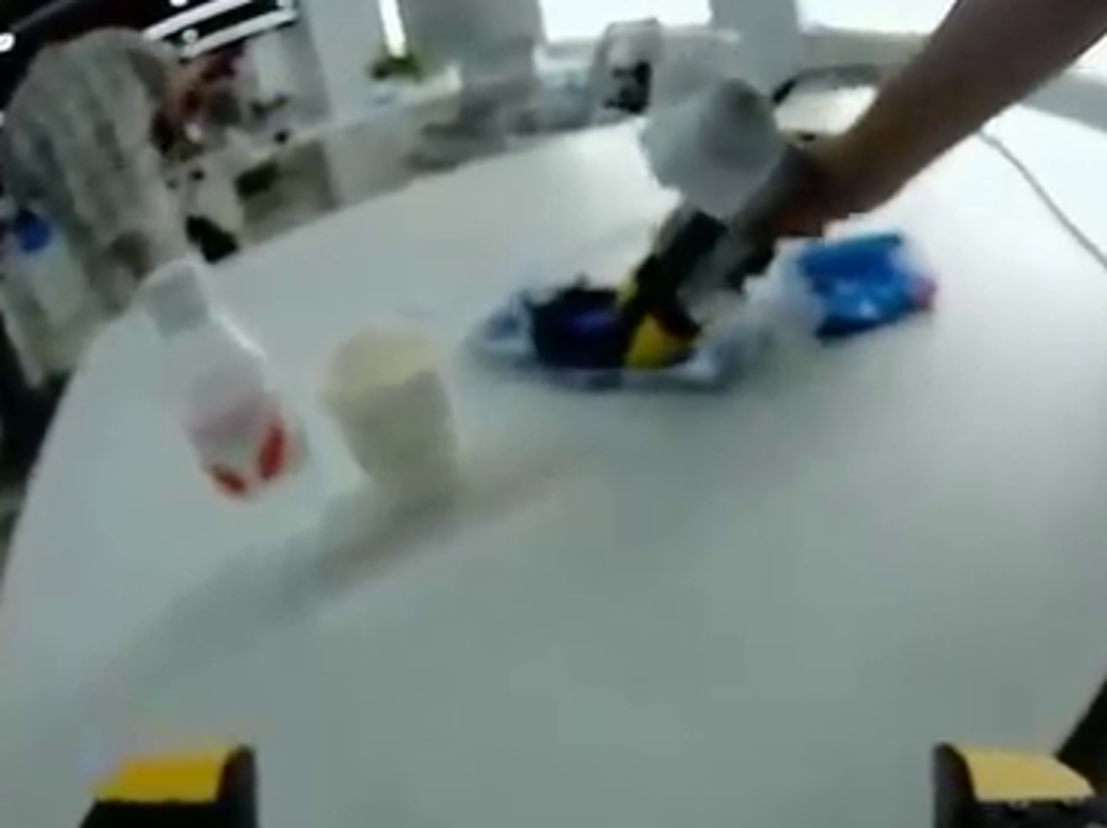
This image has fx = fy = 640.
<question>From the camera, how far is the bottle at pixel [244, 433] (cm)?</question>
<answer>26.8</answer>
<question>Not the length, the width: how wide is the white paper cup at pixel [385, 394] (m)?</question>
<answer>0.056</answer>
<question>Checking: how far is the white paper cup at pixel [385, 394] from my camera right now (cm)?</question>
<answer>29.7</answer>
